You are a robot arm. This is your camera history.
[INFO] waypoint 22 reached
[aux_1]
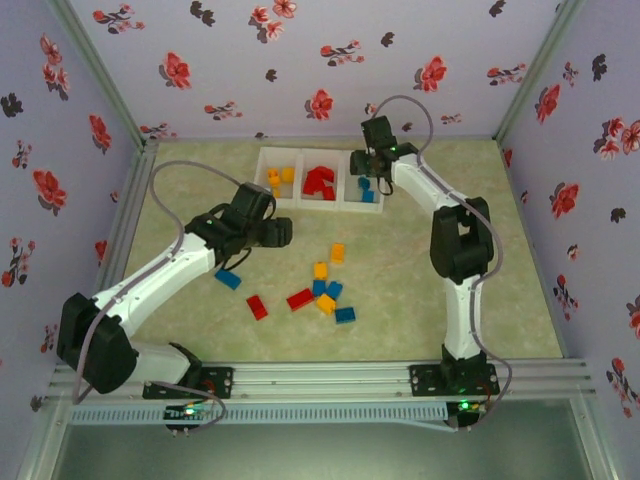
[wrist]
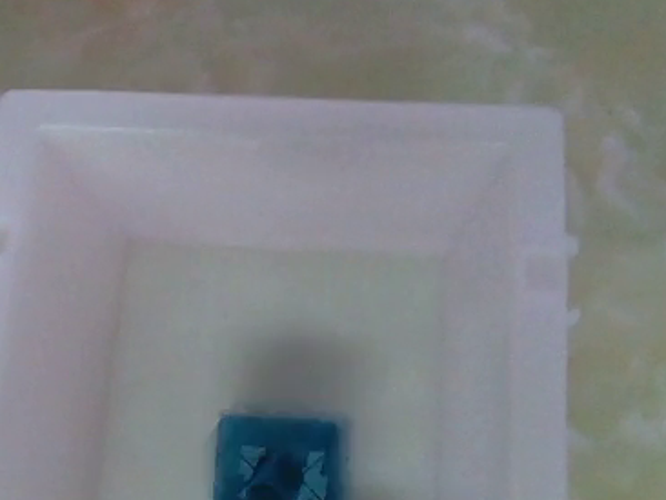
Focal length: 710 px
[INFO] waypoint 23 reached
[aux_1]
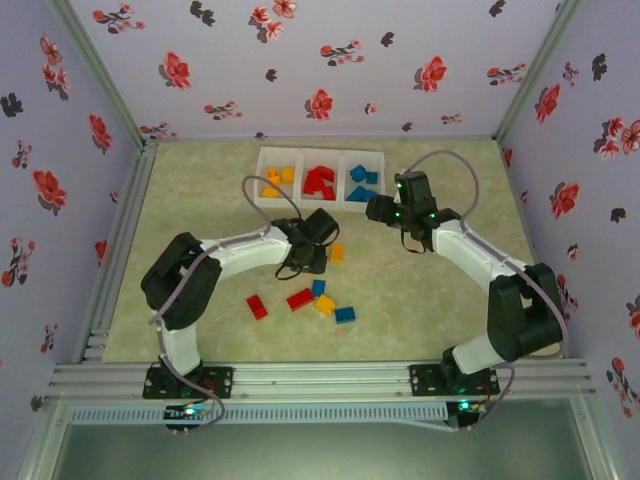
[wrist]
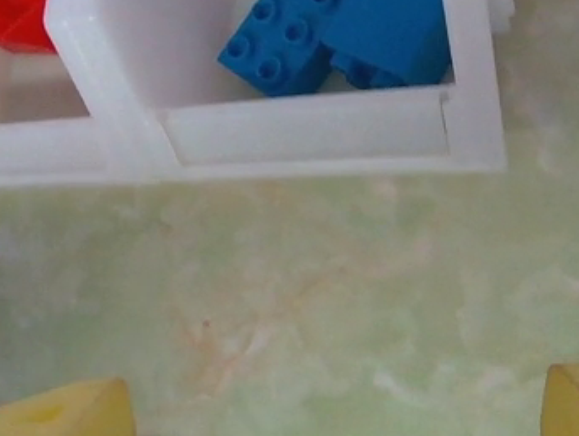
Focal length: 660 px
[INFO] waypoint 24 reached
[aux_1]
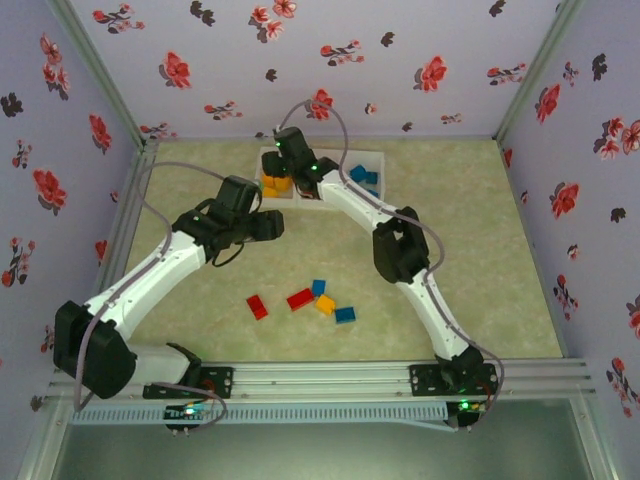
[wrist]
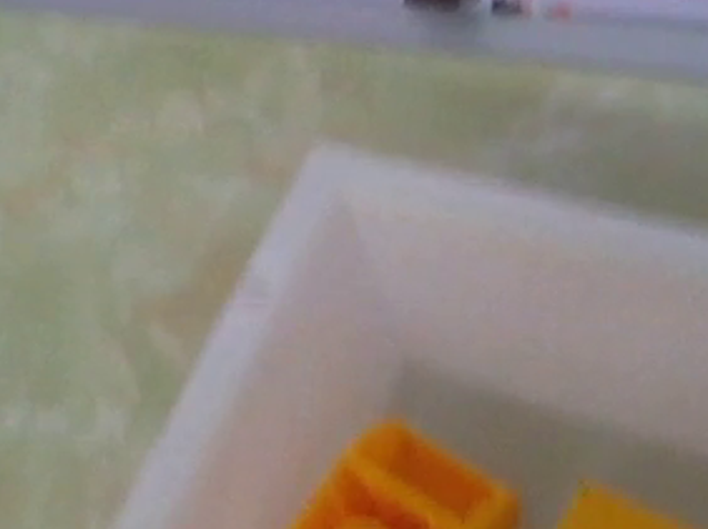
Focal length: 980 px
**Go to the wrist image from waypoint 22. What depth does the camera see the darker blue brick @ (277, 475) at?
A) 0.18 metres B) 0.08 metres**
A

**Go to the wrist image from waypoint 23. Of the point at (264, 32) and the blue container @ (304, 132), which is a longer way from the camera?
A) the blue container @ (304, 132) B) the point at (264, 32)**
B

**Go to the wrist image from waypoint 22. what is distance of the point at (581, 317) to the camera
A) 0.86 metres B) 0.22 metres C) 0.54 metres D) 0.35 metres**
B

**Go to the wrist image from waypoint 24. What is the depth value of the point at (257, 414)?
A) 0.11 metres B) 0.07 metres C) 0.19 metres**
C

